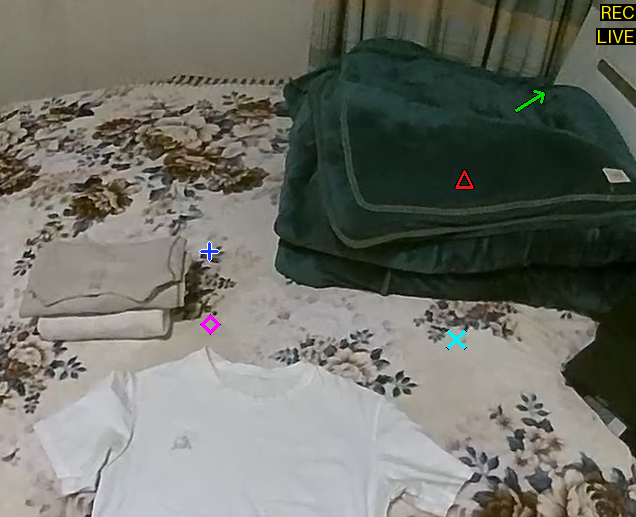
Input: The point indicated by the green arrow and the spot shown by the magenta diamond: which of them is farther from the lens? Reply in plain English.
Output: Probably the point indicated by the green arrow.
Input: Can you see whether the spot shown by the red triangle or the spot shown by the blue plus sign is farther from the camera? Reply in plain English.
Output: The spot shown by the blue plus sign.
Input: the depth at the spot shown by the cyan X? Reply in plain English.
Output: Looks like 1122 mm.
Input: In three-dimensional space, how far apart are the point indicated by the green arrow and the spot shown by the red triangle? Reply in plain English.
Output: 797 mm or so.
